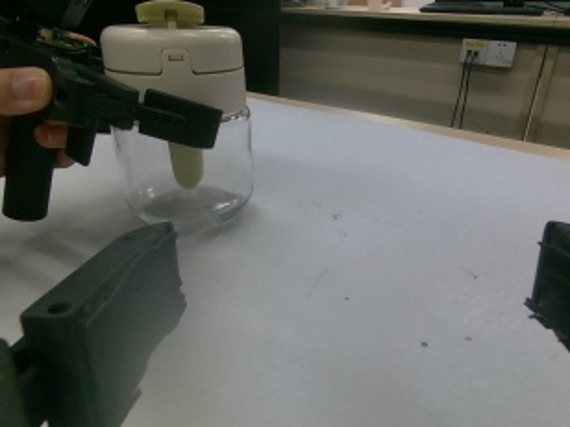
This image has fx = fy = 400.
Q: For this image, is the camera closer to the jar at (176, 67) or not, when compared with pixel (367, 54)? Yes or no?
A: yes
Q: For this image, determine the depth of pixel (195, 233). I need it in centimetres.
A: Close to 28 centimetres.
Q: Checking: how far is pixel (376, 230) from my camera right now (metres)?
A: Close to 0.27 metres.
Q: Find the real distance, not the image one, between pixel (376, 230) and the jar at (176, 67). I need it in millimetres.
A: ~158 millimetres
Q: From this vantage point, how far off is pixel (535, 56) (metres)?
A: The depth is 1.24 metres.
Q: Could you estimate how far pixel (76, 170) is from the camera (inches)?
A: It's about 15 inches away.
